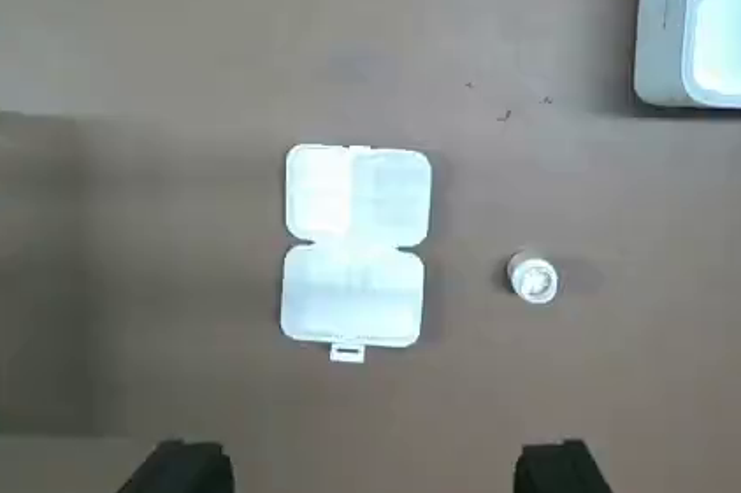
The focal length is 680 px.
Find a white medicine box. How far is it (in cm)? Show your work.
Position in the image: (355, 200)
Edge pixels: (351, 360), (360, 146)
Size in pixels = sqrt((360 - 351)**2 + (360 - 146)**2) = 214 px
Actual size ~ 16.4 cm
Depth = focal length * actual size / size in pixels = 680 * 16.4 / 214 = 52.1 cm
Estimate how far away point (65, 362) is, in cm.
56.4
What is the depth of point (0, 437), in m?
0.576
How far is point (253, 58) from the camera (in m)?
0.519
